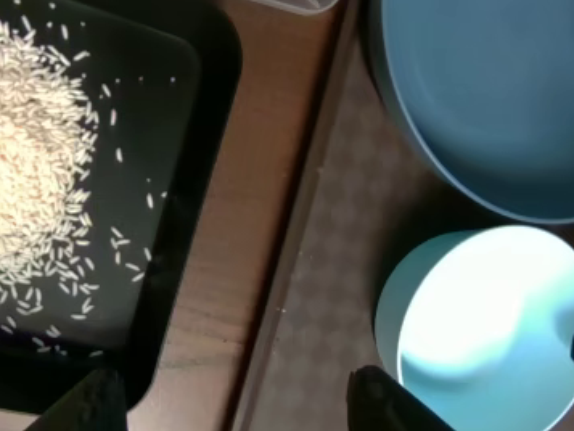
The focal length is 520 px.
- L/R offset from the gripper to the bowl near <487, 299>: Right by 0.149 metres
- the black tray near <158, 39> above/below tool axis (wrist cam): Up by 0.036 metres
- the black tray offset from gripper (L/R): Left by 0.035 metres
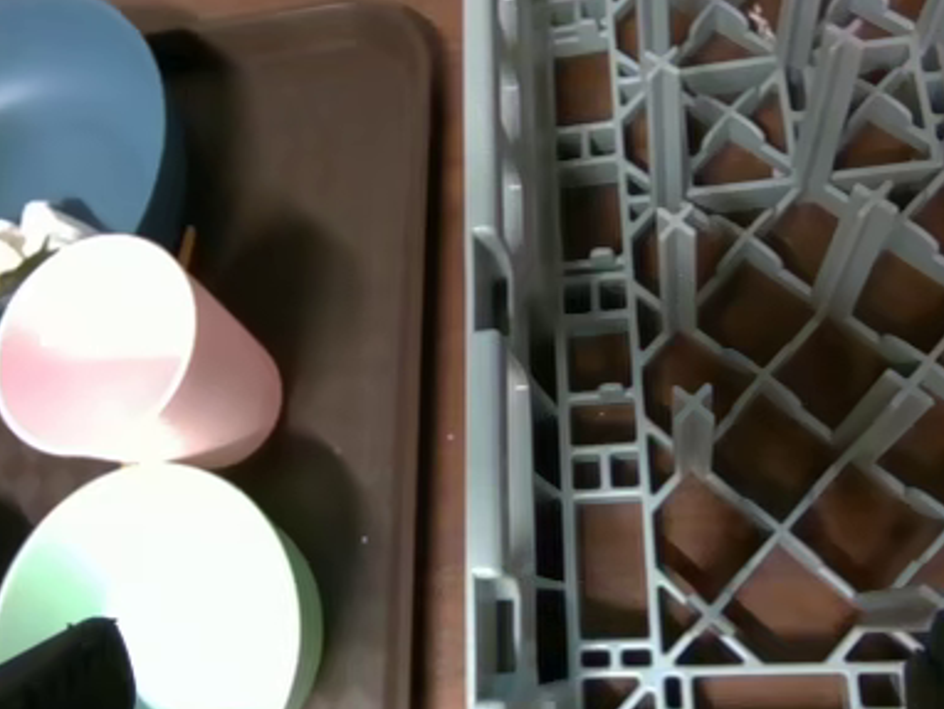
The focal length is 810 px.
- L/R offset from the gripper to the brown tray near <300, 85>: Left by 0.102 metres
- the brown tray above/below tool axis (wrist cam): Up by 0.046 metres
- the pink cup offset from gripper (L/R): Left by 0.141 metres
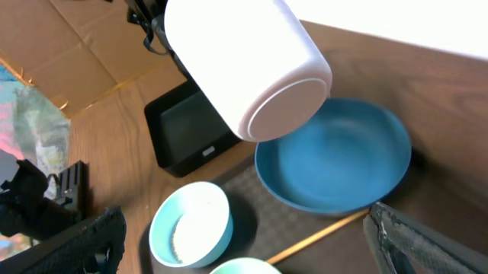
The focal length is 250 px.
- L/R offset from the gripper to the yellow stick: Right by 0.118 metres
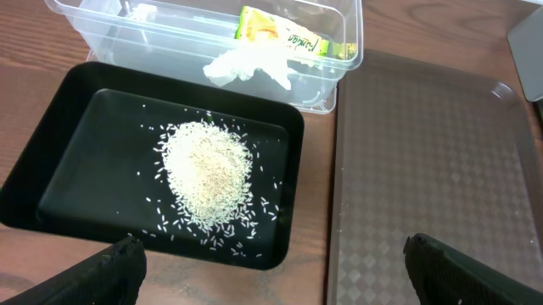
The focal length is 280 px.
- L/R offset from the gripper to the brown tray near <438, 166>: Right by 0.226 metres
